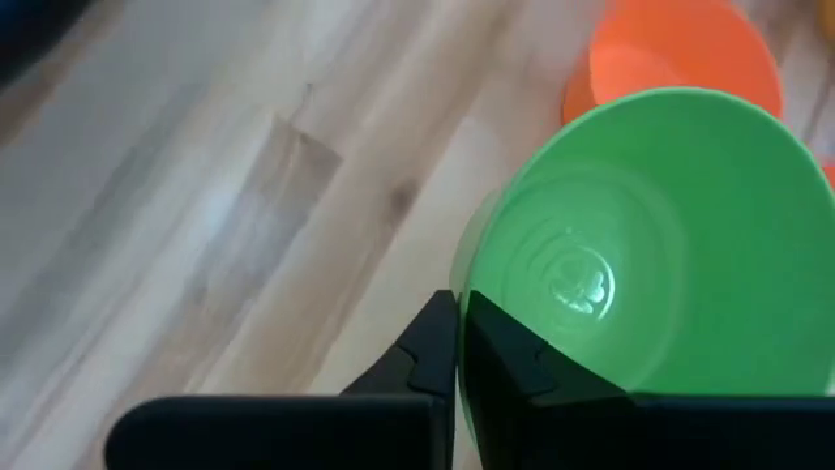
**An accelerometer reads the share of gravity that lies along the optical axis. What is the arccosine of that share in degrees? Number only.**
14

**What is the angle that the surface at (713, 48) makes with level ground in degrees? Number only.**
71

